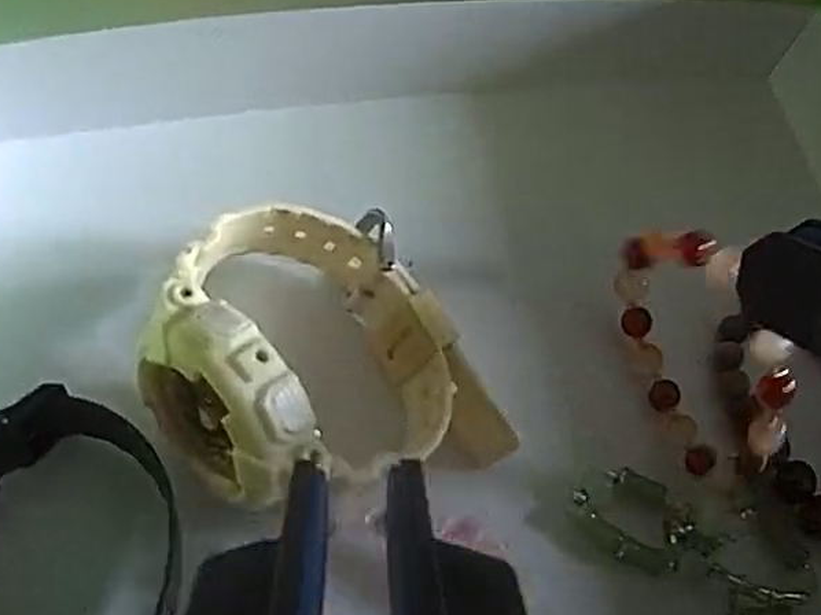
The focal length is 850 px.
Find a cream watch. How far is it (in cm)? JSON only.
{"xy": [220, 393], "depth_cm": 14.7}
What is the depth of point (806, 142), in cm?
24.1
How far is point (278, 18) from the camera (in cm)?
19.2
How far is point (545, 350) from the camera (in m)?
0.200
